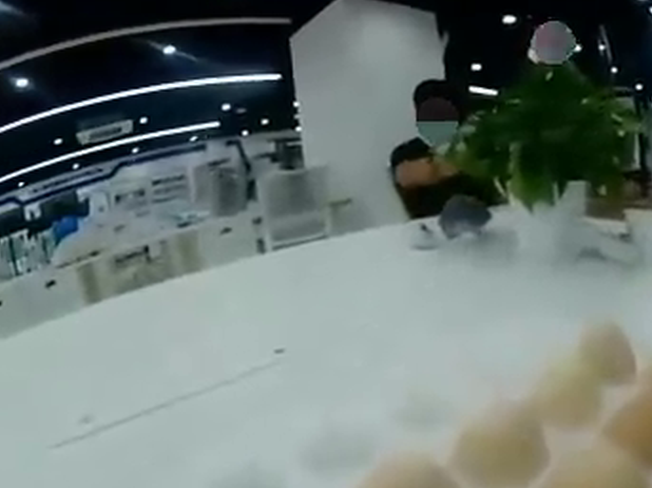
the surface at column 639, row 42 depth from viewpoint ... 123.3 in.
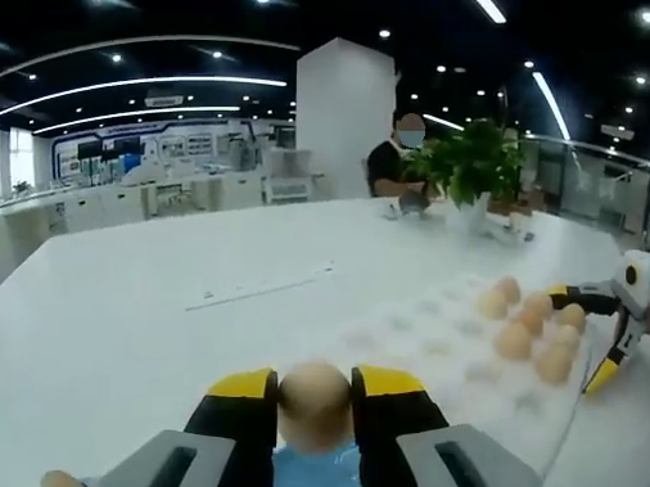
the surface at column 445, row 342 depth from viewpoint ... 8.8 in.
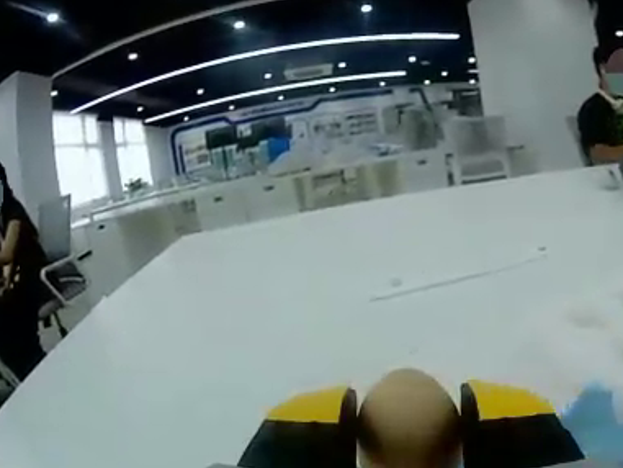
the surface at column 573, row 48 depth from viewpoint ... 89.0 in.
